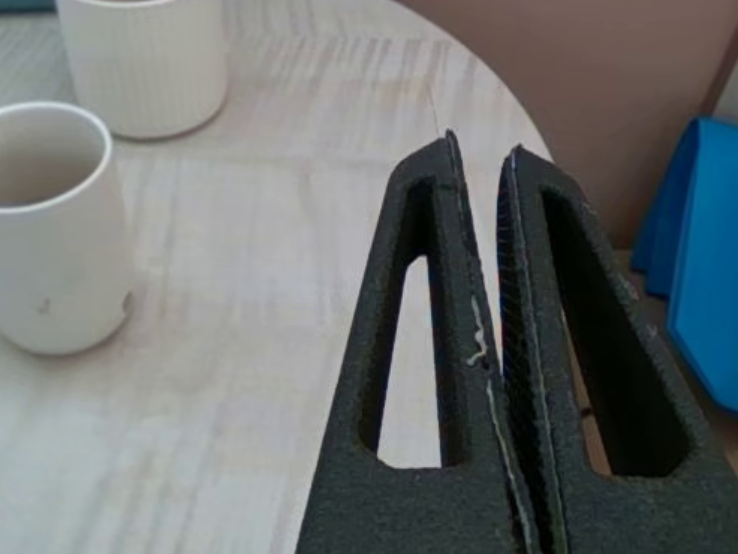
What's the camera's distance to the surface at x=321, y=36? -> The depth is 67.0 centimetres.
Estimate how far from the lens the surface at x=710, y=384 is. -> It's 76.4 centimetres away.
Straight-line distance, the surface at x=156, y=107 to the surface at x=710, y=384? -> Roughly 48.2 centimetres in a straight line.
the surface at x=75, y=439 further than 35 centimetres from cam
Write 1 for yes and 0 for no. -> 1
